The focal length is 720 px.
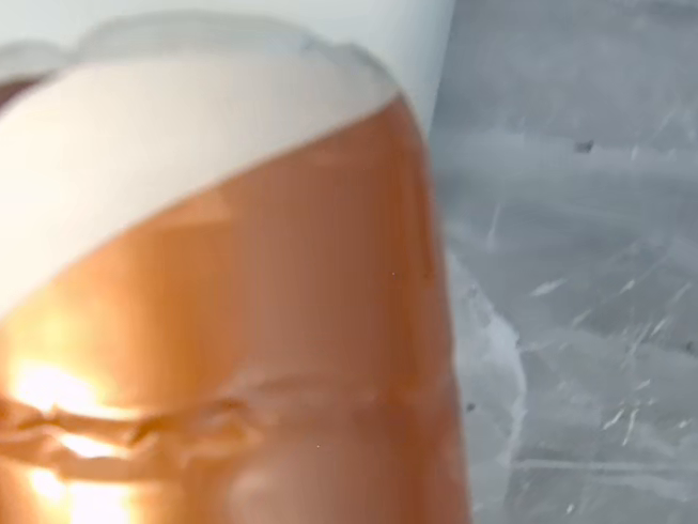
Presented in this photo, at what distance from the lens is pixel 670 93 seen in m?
0.322

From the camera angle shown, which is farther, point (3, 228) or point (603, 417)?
point (603, 417)

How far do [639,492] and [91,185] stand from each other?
0.736ft

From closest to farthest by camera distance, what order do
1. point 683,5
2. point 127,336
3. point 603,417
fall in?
1. point 127,336
2. point 603,417
3. point 683,5

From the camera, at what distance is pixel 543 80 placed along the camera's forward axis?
32.8 centimetres

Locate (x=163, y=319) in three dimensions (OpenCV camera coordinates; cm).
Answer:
(-1.5, 0.4, 5.4)

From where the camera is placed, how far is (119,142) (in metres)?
0.057

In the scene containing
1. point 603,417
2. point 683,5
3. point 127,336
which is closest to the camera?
point 127,336

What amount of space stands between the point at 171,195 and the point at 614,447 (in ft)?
0.725

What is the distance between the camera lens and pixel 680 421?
0.816 ft

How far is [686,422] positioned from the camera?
0.816 feet

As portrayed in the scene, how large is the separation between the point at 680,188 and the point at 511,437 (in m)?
0.116

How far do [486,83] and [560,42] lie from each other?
3.7 cm

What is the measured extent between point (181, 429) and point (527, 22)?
12.73 inches

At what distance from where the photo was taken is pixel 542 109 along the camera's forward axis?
1.049 ft

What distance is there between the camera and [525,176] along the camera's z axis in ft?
0.992

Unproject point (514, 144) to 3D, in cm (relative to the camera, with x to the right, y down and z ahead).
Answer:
(6.3, -4.1, 31.1)

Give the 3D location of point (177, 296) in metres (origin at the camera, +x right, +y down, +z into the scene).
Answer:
(-0.014, 0.003, 0.055)

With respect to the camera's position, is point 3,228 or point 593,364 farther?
point 593,364

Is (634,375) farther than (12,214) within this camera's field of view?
Yes

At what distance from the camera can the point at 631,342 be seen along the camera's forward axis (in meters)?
0.264

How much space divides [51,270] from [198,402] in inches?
0.60

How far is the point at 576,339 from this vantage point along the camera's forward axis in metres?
0.265
